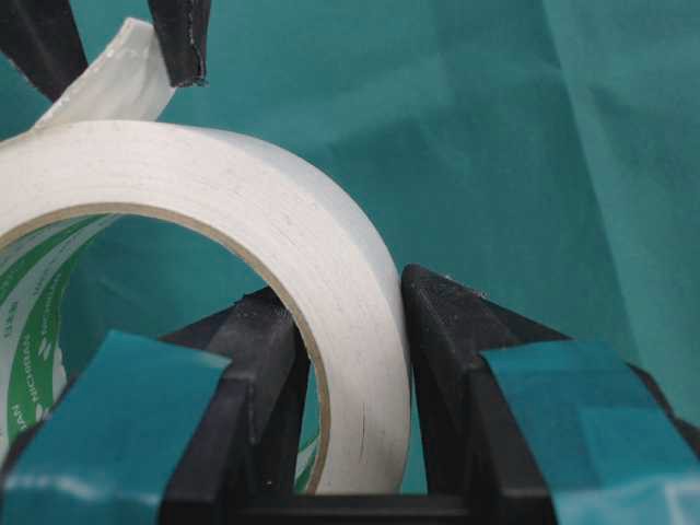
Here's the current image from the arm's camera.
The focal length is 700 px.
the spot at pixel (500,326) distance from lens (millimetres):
103
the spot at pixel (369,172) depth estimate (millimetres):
319
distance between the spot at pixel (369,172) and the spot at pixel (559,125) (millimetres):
87
